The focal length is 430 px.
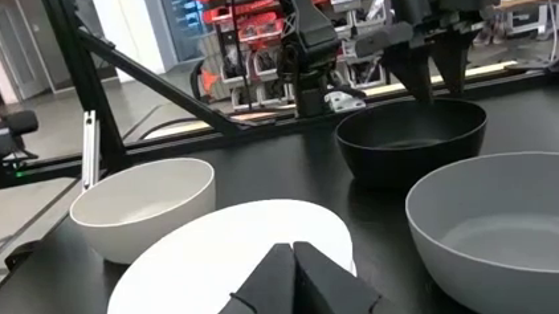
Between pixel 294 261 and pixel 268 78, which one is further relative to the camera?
pixel 268 78

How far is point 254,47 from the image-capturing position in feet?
7.368

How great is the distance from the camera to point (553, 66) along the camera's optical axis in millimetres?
668

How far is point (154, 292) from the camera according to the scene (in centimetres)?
29.7

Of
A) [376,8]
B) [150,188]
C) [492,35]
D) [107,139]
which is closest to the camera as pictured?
[150,188]

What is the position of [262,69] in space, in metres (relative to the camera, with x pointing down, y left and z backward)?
(-0.455, 0.092, -2.290)

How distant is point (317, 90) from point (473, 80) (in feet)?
0.844

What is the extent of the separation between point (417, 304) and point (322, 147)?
0.329 meters

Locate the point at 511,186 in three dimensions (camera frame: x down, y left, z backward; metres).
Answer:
(0.024, -0.188, -0.361)

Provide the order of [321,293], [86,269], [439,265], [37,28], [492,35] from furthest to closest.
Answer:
[37,28] → [492,35] → [86,269] → [439,265] → [321,293]

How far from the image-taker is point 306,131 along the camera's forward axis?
689 mm

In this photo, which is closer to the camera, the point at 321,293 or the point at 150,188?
the point at 321,293

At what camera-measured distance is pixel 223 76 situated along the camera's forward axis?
7.754 feet

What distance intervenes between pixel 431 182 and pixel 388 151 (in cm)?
7.9

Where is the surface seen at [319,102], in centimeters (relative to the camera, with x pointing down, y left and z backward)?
(-8.6, -6.3, -70.4)

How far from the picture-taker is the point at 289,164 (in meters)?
0.582

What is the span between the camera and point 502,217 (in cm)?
36.5

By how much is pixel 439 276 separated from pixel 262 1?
83.34 inches

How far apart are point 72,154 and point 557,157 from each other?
2.480 ft

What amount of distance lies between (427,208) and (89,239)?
31.4 centimetres

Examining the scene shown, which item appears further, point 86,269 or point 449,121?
point 449,121

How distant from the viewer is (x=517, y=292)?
24.5 cm

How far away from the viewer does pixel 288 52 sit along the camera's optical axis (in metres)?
0.678
